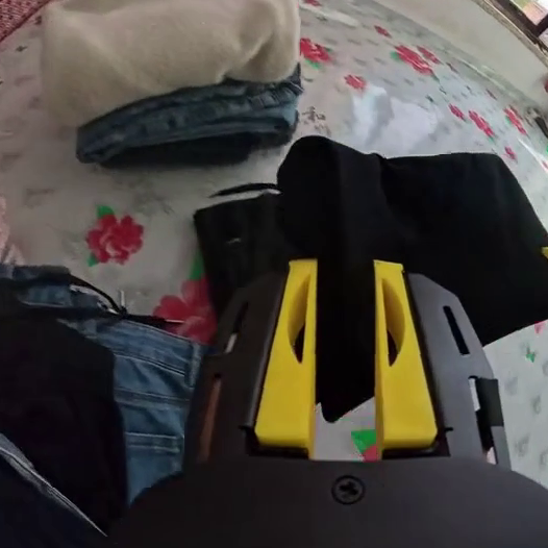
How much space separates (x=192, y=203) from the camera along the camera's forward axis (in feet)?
1.58

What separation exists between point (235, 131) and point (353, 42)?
802 millimetres

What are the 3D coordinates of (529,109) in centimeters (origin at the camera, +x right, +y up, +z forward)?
(175.1, 121.0, 132.9)

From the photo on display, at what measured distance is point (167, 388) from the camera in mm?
351

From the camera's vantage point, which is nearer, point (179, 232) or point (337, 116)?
point (179, 232)

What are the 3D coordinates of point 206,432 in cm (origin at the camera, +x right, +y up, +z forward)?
(-1.9, -3.9, 6.8)

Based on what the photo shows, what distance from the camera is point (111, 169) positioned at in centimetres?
46.8

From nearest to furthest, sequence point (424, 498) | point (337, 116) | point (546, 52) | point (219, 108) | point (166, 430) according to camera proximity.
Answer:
point (424, 498) → point (166, 430) → point (219, 108) → point (337, 116) → point (546, 52)

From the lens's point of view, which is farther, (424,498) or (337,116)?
(337,116)

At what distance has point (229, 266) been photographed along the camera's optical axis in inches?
15.85

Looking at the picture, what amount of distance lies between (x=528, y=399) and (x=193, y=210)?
85.2 cm

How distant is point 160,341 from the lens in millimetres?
365

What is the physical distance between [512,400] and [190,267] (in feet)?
2.38

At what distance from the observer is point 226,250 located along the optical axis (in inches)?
16.05

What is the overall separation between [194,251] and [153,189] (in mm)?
137

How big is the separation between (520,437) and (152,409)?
745 mm

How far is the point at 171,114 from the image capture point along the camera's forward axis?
39.6 cm

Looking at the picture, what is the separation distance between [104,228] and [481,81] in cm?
193.3

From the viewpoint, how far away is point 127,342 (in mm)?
339

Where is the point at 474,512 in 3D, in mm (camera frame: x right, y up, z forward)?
(34, -47, 35)

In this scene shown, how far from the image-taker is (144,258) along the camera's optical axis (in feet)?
1.42

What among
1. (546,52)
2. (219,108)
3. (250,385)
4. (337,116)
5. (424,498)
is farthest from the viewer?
(546,52)
